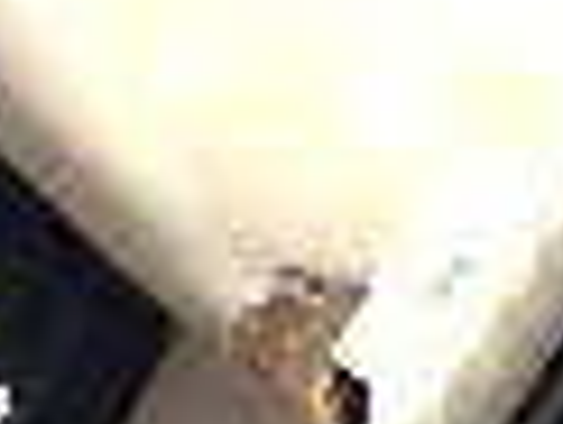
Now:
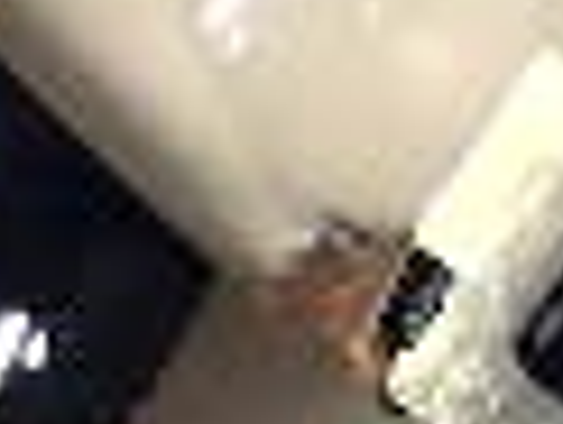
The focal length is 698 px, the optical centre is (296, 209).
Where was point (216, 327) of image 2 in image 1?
[177, 382]
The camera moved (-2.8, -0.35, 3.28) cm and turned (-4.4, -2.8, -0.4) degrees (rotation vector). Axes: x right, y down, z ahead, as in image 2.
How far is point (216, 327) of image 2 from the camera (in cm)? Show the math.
Same point in image 1: (177, 382)
Lens distortion: small
Corrected for the turn = (177, 382) rotated by (4.4, 2.8, 0.4) degrees = (212, 324)
Shift in x = 212 - 216 = -4 px, too small to triangulate
Depth ≈ 695.4 cm
